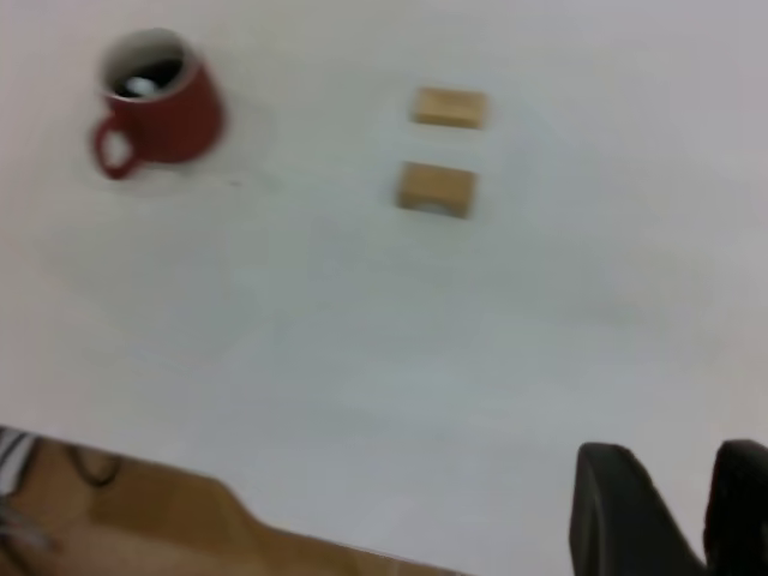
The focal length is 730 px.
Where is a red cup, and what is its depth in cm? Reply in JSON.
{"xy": [169, 125], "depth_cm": 60.1}
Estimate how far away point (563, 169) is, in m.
0.625
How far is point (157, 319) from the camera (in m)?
0.586
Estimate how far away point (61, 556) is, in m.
1.188
